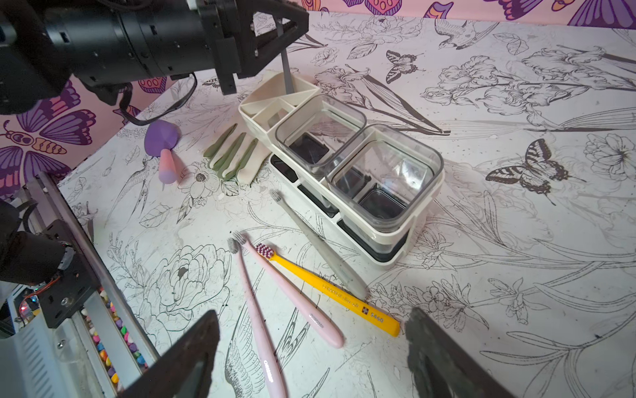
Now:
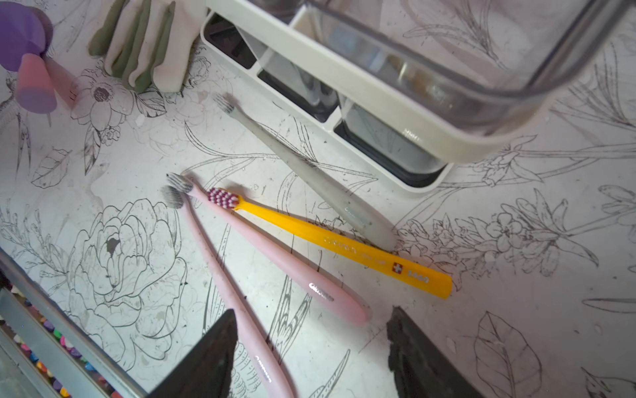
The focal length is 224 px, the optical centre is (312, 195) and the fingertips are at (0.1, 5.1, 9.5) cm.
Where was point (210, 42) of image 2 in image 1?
[273, 165]
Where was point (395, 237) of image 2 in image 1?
[366, 292]
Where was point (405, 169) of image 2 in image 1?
[374, 250]
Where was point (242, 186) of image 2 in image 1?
[276, 246]
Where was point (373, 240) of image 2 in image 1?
[353, 292]
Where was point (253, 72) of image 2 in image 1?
[295, 184]
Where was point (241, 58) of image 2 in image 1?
[290, 175]
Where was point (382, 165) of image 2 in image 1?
[362, 246]
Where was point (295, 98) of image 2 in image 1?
[317, 202]
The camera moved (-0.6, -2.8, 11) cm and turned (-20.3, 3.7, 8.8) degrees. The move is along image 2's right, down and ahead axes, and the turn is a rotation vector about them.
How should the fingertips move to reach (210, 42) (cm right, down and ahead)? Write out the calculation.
Same point in image 1: (273, 165)
Lens distortion: small, but non-square pixels can throw off triangulation
Estimated depth: about 19.3 cm
Right of the camera: about -8.8 cm
Down from the camera: about -12.3 cm
Offset = (right, down, depth) - fingertips = (-8.8, -12.3, 19.3) - (0.1, 5.1, 9.5) = (-8.9, -17.4, 9.8) cm
Between the fingers? no
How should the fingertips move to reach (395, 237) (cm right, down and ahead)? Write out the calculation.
Same point in image 1: (366, 292)
Lens distortion: small
With the camera's turn undone = (366, 292) rotated by (20.3, -3.7, -8.8) degrees = (354, 199)
Disparity in x = 354 - 395 = -41 px
Pixels from centre = 354 - 312 = 42 px
Depth = (focal length * move right - pixels from centre * move ahead) / disparity = (224 * (-0.6) - 42 * 11) / (-41) = (-134.4 - 462) / (-41) = -596.4 / (-41) = 14.5 cm
Right of the camera = (x - centre x) * depth / focal length = (395 - 312) * 14.5 / 224 = 5.4 cm
Down from the camera = (y - centre y) * depth / focal length = (237 - 195) * 14.5 / 224 = 2.7 cm
Offset = (right, down, depth) - fingertips = (5.4, 2.7, 14.5) - (0.1, 5.1, 9.5) = (5.3, -2.4, 5.0) cm
Between the fingers? no
